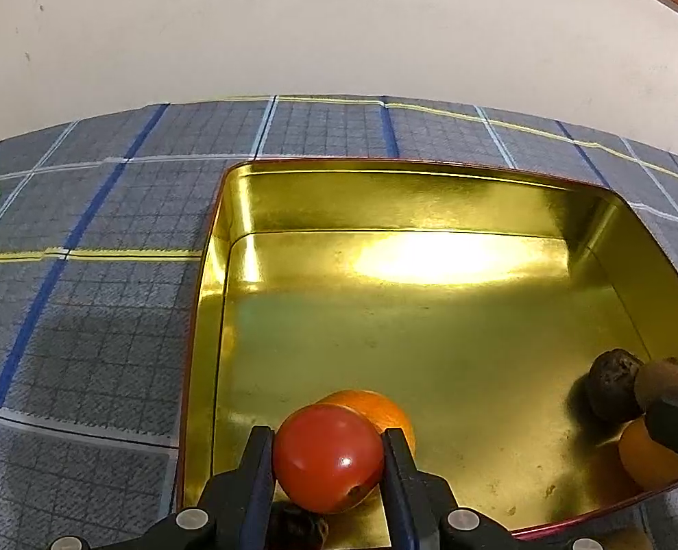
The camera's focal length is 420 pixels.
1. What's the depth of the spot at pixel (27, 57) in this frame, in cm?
40.5 cm
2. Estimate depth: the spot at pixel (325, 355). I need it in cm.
18.7 cm
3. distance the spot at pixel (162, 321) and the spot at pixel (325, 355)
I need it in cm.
8.3 cm
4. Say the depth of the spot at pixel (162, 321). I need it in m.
0.196 m
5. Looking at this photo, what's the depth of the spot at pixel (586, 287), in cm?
23.4 cm
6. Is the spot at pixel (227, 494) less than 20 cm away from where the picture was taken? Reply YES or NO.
YES
